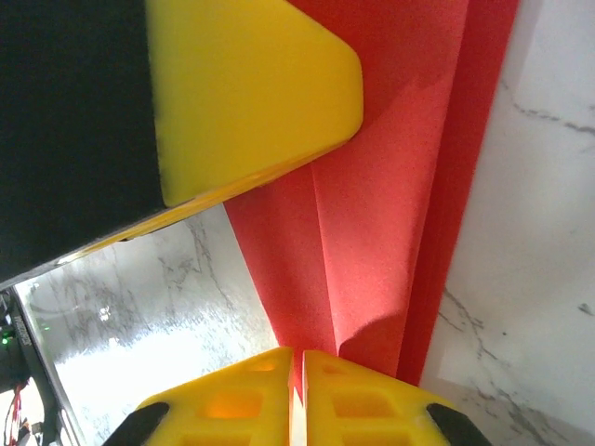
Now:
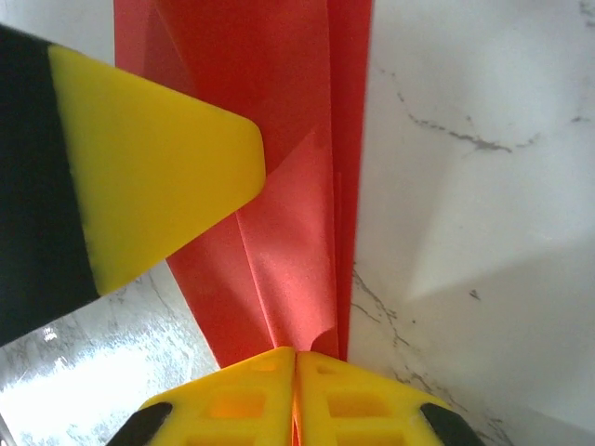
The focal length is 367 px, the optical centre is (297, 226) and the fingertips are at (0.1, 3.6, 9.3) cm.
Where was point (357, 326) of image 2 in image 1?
[435, 333]
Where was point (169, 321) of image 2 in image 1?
[227, 313]
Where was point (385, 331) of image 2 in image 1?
[468, 341]
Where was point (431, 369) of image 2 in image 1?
[522, 387]
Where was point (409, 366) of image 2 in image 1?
[495, 382]
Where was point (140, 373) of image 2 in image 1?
[195, 361]
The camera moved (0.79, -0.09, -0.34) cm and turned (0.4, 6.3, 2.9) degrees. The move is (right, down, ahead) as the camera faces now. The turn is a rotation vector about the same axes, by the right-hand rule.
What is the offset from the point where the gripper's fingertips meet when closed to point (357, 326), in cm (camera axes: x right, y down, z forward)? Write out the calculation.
Match in image 1: (435, 333)
Lens distortion: small
With the camera's turn undone = (435, 333) rotated by (-0.4, -6.3, -2.9) degrees = (396, 326)
Shift in x = 396 - 357 = 39 px
Pixels from centre = 396 - 297 = 99 px
Depth = (focal length * move right - pixels from centre * move ahead) / shift = (367 * 0.79 - 99 * (-0.34)) / 39 = (289.93 - (-33.66)) / 39 = 323.59 / 39 = 8.3 cm
Right of the camera = (x - centre x) * depth / focal length = (357 - 297) * 8.3 / 367 = 1.4 cm
Down from the camera = (y - centre y) * depth / focal length = (326 - 226) * 8.3 / 367 = 2.3 cm
From the fingertips = (right, down, depth) - fingertips = (1.4, 2.3, 8.3) - (0.1, 3.6, 9.3) = (1.3, -1.3, -1.0) cm
Would closing now pinch that exact spot? maybe
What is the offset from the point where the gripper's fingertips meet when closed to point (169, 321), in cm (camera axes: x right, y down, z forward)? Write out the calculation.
Match in image 1: (227, 313)
Lens distortion: small
With the camera's turn undone = (227, 313) rotated by (-0.4, -6.3, -2.9) degrees = (189, 323)
Shift in x = 189 - 169 = 20 px
Pixels from centre = 189 - 297 = -108 px
Depth = (focal length * move right - pixels from centre * move ahead) / shift = (367 * 0.79 - (-108) * (-0.34)) / 20 = (289.93 - 36.72) / 20 = 253.21 / 20 = 12.7 cm
Right of the camera = (x - centre x) * depth / focal length = (169 - 297) * 12.7 / 367 = -4.4 cm
Down from the camera = (y - centre y) * depth / focal length = (321 - 226) * 12.7 / 367 = 3.3 cm
From the fingertips = (right, down, depth) - fingertips = (-4.4, 3.3, 12.7) - (0.1, 3.6, 9.3) = (-4.5, -0.3, 3.4) cm
Would closing now pinch that exact spot? no
